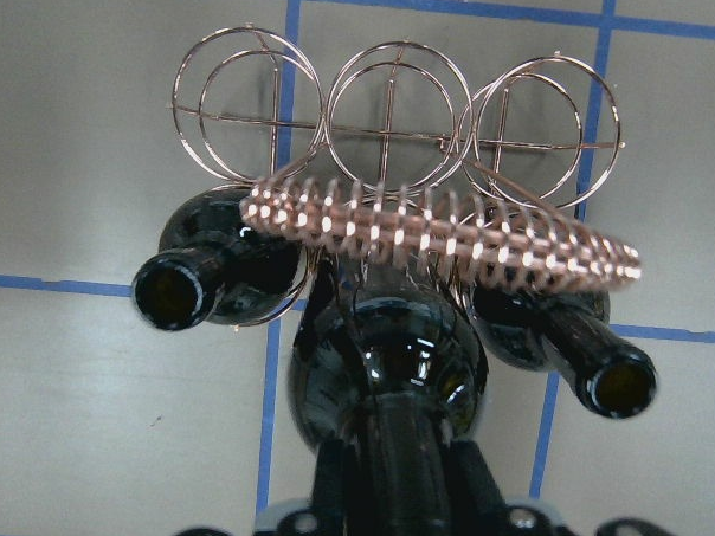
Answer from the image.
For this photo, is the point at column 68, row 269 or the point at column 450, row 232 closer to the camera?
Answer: point at column 450, row 232
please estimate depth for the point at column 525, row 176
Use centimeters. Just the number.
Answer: 43.2
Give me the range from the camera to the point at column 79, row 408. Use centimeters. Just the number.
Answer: 46.4
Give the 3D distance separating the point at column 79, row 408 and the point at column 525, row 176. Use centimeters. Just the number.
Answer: 41.6
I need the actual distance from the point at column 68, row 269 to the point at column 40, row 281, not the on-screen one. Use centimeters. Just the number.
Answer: 2.5
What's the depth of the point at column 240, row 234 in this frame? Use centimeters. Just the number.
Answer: 25.2
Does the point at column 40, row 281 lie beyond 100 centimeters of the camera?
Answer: no
